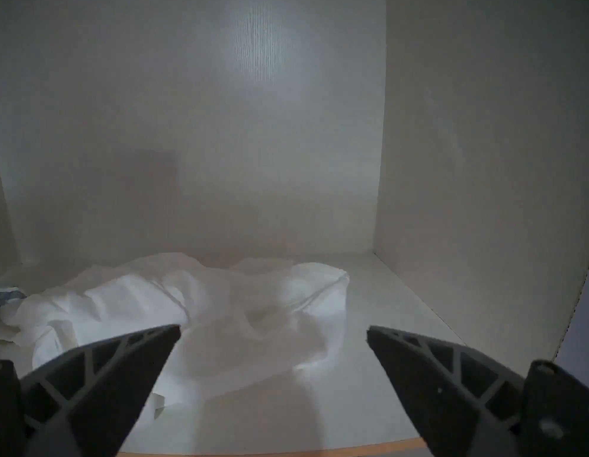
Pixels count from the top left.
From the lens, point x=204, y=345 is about 28.0 centimetres away.
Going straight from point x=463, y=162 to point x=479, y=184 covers 4.7 centimetres.
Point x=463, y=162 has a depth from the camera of 40.0 centimetres.
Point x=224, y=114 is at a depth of 61.8 centimetres.
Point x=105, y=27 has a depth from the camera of 53.2 centimetres.
